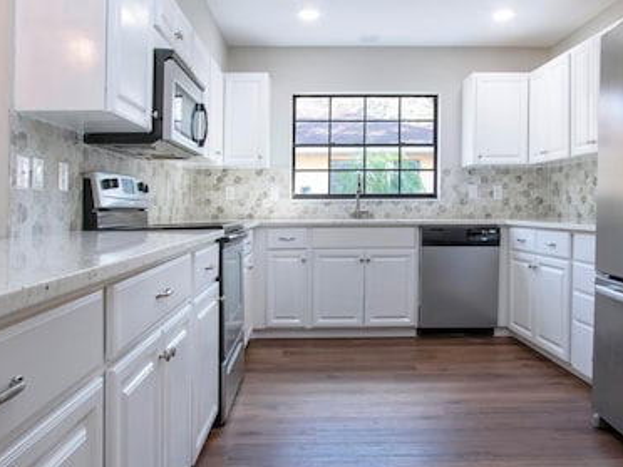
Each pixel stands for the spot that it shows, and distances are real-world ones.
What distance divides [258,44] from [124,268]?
3.77 meters

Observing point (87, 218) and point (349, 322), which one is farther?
point (349, 322)

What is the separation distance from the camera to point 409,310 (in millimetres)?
3746

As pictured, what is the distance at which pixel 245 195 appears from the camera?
4.39 metres

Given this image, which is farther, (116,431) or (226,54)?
(226,54)

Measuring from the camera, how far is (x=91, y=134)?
6.85 ft

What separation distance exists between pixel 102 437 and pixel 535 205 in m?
4.15

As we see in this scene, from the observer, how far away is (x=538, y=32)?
12.7 feet

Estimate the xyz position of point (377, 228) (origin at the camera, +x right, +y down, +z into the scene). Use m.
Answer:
(0.55, -0.04, 3.74)

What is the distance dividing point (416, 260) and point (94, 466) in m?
3.07

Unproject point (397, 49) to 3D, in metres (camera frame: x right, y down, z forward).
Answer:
(0.83, -1.73, 4.31)

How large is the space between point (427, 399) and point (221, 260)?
1332mm

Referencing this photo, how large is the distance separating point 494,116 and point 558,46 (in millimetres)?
1027

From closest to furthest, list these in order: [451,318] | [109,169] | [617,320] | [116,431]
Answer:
[116,431] < [617,320] < [109,169] < [451,318]

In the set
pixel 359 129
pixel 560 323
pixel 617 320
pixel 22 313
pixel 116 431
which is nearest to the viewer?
pixel 22 313

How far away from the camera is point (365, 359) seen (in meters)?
3.25

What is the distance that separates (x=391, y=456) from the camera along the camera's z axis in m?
1.94

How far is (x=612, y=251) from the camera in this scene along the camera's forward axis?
195 centimetres

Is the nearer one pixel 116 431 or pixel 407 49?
pixel 116 431

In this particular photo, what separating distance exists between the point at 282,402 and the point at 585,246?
1944 millimetres

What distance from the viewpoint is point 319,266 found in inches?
148

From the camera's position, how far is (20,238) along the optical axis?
163 centimetres

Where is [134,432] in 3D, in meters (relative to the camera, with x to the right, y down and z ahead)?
(-0.41, 0.47, 1.17)
